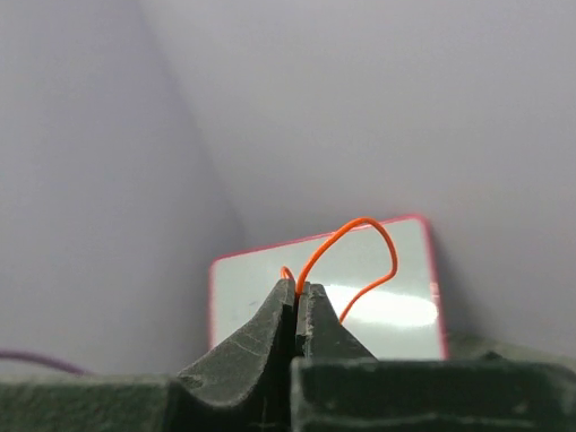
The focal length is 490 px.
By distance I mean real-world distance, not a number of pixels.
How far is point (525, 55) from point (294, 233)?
56.7 cm

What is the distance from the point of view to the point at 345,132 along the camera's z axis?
794 millimetres

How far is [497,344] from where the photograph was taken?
80.6 centimetres

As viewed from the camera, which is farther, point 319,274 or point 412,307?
point 319,274

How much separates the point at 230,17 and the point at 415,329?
57.9cm

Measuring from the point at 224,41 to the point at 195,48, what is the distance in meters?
0.08

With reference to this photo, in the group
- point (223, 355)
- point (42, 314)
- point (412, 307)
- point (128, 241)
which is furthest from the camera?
point (128, 241)

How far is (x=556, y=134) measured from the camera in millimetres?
584

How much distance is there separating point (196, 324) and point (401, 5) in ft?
2.38

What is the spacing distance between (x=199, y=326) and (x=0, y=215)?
1.442ft

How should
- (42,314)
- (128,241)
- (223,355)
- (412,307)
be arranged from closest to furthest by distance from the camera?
(223,355)
(412,307)
(42,314)
(128,241)

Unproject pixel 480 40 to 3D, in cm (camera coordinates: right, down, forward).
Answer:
(23.4, -21.3, 58.7)

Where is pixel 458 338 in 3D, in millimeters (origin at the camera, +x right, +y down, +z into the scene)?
(304, 218, 846)

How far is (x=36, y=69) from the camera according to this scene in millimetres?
784

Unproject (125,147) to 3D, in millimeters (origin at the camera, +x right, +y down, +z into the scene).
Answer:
(-289, -121, 899)

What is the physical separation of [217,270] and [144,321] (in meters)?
0.17

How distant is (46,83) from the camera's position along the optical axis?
2.613 ft

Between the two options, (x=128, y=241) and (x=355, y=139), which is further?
(x=128, y=241)

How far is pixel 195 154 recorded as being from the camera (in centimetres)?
101.6

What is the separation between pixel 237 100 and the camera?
909mm

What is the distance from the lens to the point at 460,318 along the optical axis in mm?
844

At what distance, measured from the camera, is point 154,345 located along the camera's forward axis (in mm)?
959

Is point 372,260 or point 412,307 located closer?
point 412,307
